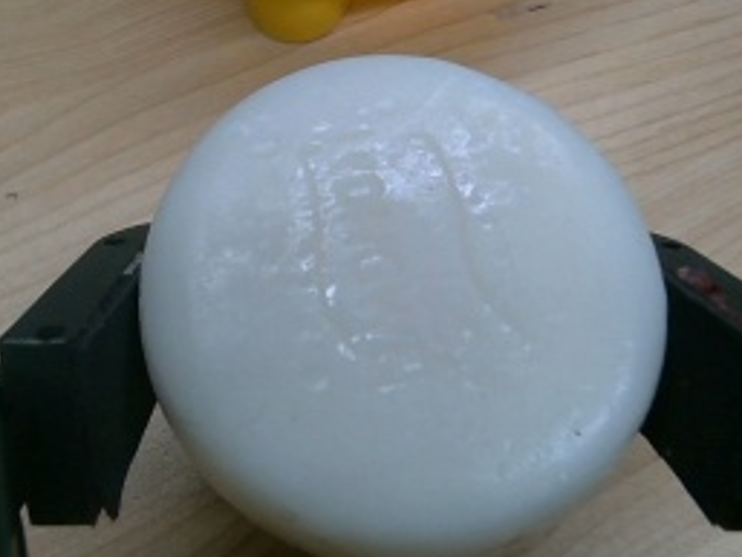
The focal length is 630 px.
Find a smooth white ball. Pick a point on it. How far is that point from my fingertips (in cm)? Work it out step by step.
Where the fingertips would meet: pixel (374, 270), depth ≈ 11.4 cm
Smooth white ball: pixel (402, 292), depth ≈ 6.4 cm
Forward = object depth - fingertip depth = 6.4 - 11.4 = -5.0 cm
Right of the fingertips ≈ -0.1 cm
Down from the fingertips ≈ -0.1 cm
Distance = sqrt(forward^2 + right^2 + down^2) = sqrt((-5.0)^2 + (-0.1)^2 + (-0.1)^2) = 5.0 cm
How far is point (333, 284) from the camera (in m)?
0.064
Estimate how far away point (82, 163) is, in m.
0.155
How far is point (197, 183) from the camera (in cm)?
7.0
